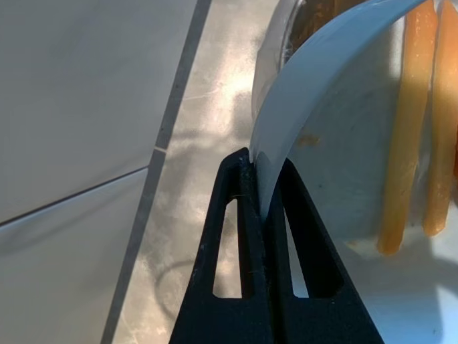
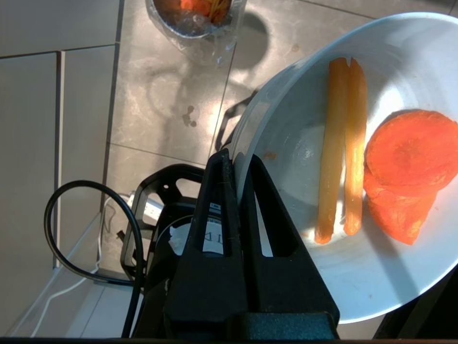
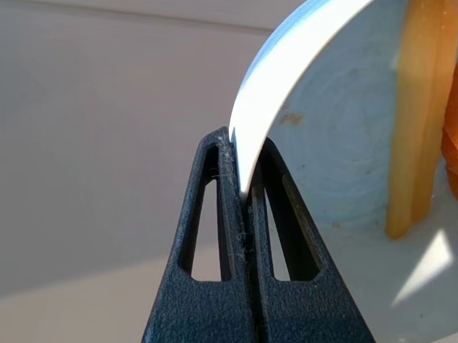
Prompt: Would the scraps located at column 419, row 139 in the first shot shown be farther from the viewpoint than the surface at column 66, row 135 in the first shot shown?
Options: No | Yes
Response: No

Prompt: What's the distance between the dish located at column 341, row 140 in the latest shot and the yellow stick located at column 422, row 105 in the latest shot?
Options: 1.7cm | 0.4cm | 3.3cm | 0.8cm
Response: 3.3cm

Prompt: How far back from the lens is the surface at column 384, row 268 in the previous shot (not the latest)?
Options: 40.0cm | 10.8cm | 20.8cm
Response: 20.8cm

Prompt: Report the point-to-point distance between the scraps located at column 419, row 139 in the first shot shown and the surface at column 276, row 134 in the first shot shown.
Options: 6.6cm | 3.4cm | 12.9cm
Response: 6.6cm

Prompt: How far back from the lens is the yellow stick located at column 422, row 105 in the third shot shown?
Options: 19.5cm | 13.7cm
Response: 13.7cm

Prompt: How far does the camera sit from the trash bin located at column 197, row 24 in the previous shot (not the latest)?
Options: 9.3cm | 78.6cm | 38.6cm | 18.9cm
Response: 78.6cm

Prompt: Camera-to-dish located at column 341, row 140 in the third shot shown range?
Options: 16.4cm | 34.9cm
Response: 16.4cm

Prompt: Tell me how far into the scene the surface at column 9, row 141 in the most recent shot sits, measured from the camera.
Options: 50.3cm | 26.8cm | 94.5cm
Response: 26.8cm

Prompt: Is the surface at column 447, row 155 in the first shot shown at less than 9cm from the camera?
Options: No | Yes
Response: No

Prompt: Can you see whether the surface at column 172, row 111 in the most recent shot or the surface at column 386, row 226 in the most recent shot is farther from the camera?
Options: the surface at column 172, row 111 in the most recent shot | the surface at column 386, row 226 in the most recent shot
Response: the surface at column 172, row 111 in the most recent shot

